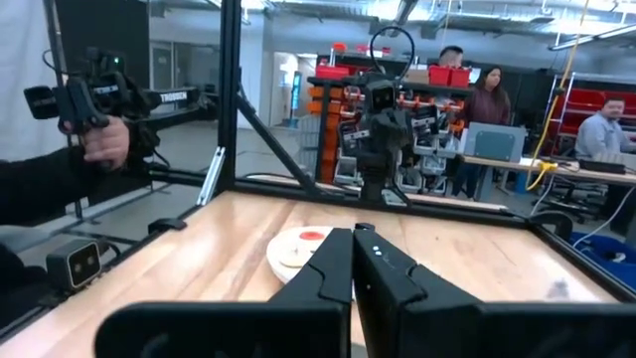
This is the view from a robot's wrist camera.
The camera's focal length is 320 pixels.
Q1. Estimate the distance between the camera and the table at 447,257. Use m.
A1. 0.56 m from the camera.

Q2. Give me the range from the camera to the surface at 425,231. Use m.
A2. It's about 0.66 m away.

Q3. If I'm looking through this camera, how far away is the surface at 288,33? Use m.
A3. It's 4.42 m away.

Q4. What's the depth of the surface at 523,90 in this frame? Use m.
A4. About 3.69 m.

